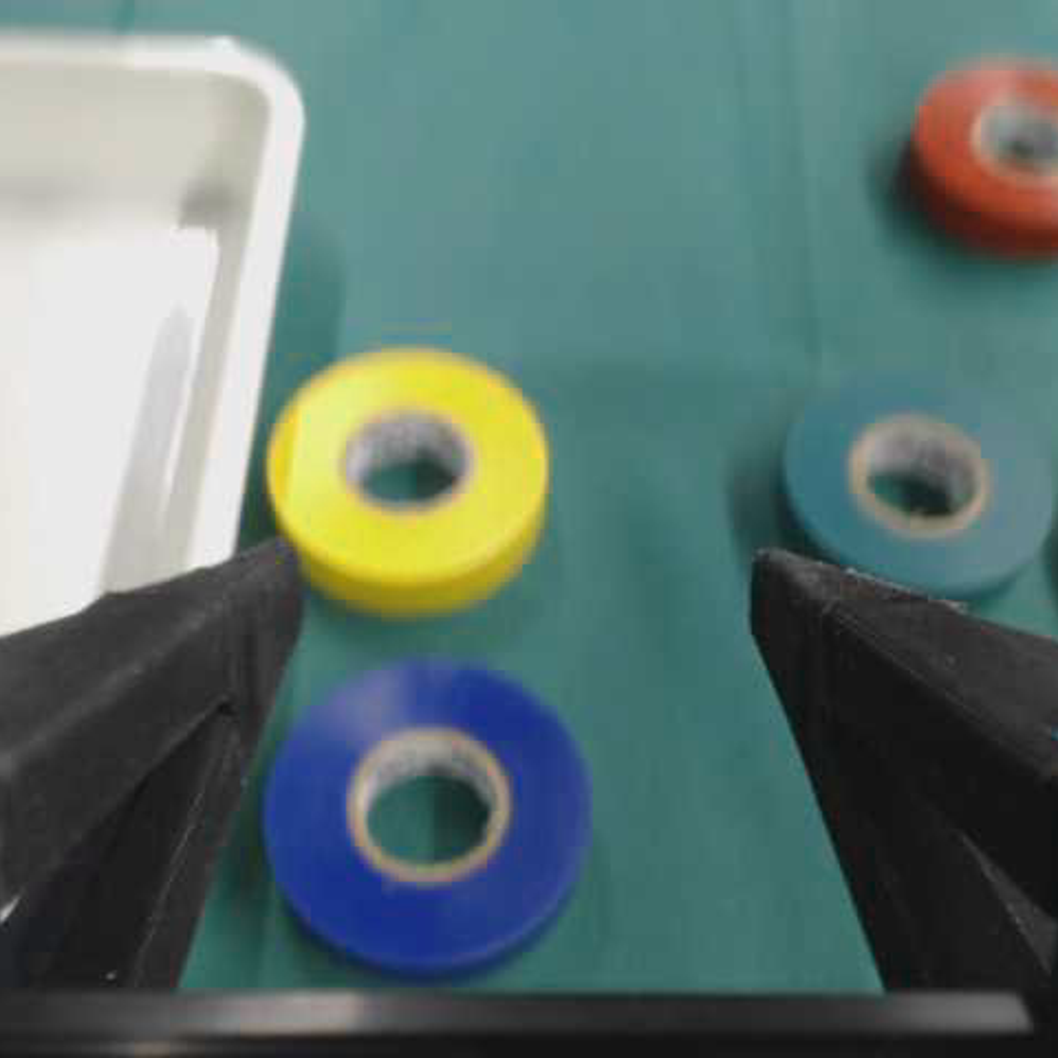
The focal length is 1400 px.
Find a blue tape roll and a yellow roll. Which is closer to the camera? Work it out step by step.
Blue tape roll: pixel (417, 717), depth ≈ 33.4 cm
Yellow roll: pixel (393, 406), depth ≈ 38.4 cm
Comparison: 33.4 < 38.4
Closer to the camera: blue tape roll
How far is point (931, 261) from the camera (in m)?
0.446
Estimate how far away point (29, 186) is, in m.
0.451
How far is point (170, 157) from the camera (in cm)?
44.2
